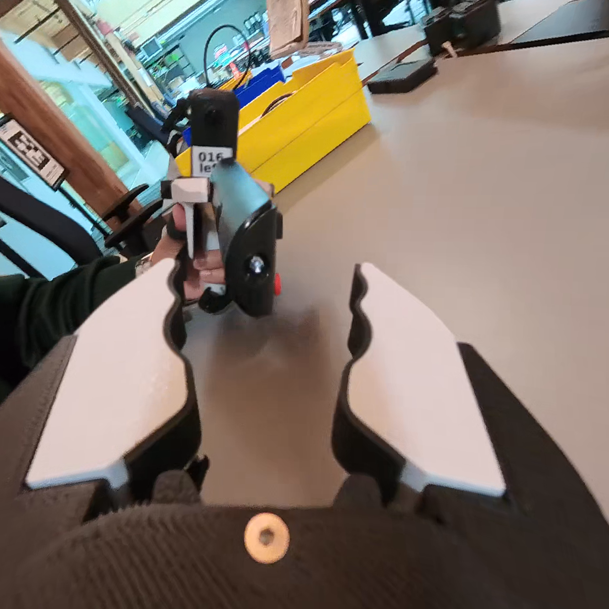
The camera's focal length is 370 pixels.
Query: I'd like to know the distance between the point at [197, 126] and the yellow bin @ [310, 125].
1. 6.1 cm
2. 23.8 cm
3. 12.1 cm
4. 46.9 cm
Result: 2
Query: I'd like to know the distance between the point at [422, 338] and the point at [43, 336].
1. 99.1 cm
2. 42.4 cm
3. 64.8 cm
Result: 2
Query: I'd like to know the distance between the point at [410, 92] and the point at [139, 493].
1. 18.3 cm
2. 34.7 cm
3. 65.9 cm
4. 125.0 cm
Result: 3
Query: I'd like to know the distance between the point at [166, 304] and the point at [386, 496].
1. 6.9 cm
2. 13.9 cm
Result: 1
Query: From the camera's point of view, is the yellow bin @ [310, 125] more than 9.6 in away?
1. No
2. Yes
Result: 2
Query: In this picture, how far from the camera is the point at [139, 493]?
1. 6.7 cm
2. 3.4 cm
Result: 1
